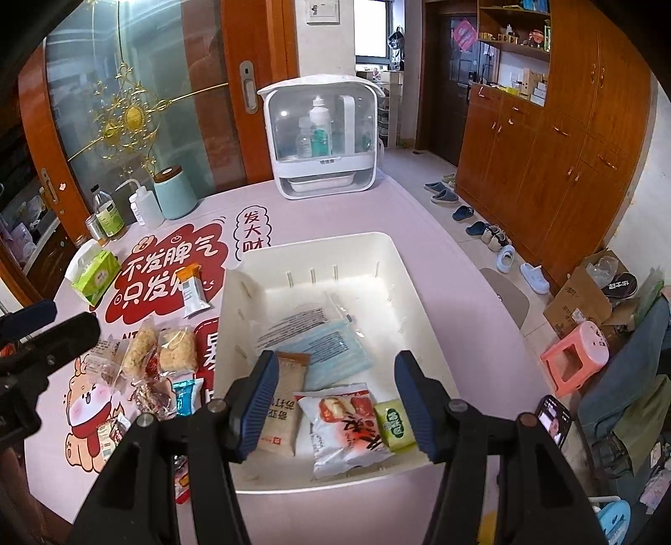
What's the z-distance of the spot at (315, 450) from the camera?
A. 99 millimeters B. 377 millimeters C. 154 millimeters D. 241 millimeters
D.
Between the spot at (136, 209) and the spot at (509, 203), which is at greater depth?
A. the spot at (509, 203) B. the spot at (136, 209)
A.
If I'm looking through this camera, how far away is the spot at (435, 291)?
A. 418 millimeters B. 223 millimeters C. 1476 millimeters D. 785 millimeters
A.
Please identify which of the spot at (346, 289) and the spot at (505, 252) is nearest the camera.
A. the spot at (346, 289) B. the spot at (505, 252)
A.
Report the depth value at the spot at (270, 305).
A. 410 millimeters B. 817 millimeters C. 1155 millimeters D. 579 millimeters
A.
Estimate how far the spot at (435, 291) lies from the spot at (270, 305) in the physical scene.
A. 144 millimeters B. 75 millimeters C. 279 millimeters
C.
